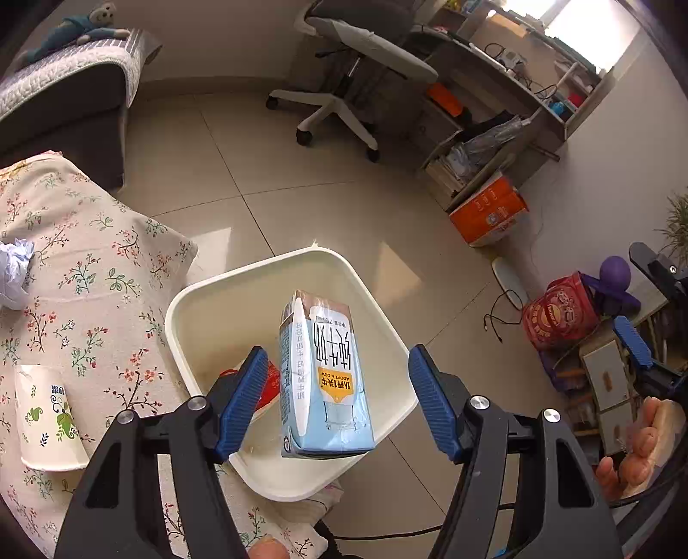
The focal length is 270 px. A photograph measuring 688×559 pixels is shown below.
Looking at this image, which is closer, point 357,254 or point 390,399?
point 390,399

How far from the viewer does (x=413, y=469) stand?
0.479 metres

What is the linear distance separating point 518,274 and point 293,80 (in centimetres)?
152.1

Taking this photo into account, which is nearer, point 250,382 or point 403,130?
point 250,382

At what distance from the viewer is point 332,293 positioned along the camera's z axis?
13.59 inches

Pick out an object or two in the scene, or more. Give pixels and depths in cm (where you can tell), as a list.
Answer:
- floral cloth [86, 280]
- light blue milk carton [320, 379]
- white bin [370, 303]: 30.9 cm
- paper cup [47, 422]
- crumpled white paper [15, 271]

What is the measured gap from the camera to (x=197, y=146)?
68.1 centimetres

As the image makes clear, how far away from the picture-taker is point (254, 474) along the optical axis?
179 millimetres

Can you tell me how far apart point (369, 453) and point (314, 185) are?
29.98 inches

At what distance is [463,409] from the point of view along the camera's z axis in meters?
0.068

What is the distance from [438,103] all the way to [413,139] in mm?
335

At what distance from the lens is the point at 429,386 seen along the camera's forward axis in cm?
8.5

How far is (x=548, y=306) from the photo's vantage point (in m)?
0.896

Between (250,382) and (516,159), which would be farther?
(516,159)

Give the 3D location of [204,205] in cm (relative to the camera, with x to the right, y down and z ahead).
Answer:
(-34.2, -20.2, 59.1)

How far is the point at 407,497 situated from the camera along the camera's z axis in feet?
1.436

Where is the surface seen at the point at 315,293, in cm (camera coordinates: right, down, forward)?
(-3.0, 1.1, 34.9)

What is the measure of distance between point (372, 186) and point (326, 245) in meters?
0.399
